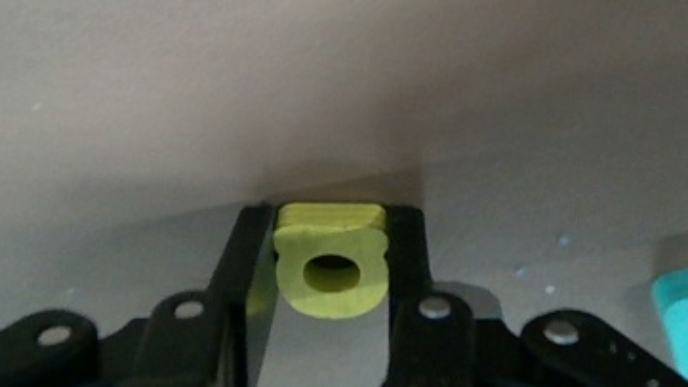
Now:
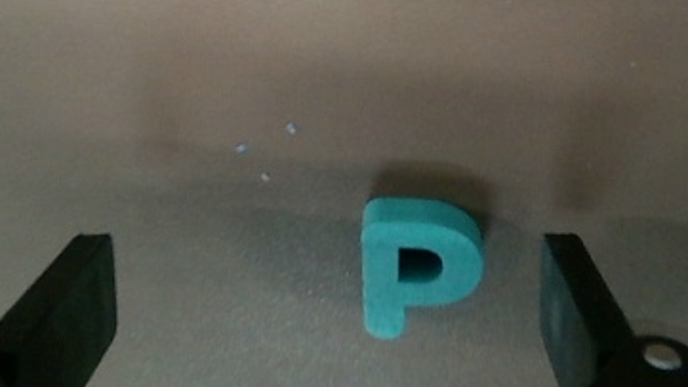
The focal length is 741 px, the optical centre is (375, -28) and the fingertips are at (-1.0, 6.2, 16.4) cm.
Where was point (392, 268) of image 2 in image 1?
out of view
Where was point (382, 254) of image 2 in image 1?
out of view
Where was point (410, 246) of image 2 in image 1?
out of view
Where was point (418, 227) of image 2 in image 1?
out of view
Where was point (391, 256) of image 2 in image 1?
out of view
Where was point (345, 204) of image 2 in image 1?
[633, 290]
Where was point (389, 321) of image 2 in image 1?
out of view
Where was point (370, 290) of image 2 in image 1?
[685, 364]
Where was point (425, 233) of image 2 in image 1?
out of view
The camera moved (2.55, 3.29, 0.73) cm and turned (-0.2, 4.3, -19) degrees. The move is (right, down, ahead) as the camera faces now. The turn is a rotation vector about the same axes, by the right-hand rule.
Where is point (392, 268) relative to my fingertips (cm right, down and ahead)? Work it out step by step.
Match in image 1: out of view, so can't triangulate
Estimated depth ≈ 15.5 cm
Right of the camera = (x − centre x) × depth / focal length = (392 − 375) × 15.5 / 741 = 0.4 cm
Down from the camera = (y − centre y) × depth / focal length = (268 − (-28)) × 15.5 / 741 = 6.2 cm
Offset = (right, down, depth) − fingertips = (0.4, 6.2, 15.5) − (-1.0, 6.2, 16.4) = (1.4, 0.0, -0.9) cm
Between the fingers? yes
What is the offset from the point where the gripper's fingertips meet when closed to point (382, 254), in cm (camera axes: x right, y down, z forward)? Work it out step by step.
Match in image 1: out of view, so can't triangulate
Estimated depth ≈ 15.4 cm
Right of the camera = (x − centre x) × depth / focal length = (382 − 375) × 15.4 / 741 = 0.1 cm
Down from the camera = (y − centre y) × depth / focal length = (254 − (-28)) × 15.4 / 741 = 5.9 cm
Offset = (right, down, depth) − fingertips = (0.1, 5.9, 15.4) − (-1.0, 6.2, 16.4) = (1.1, -0.3, -1.0) cm
Between the fingers? yes
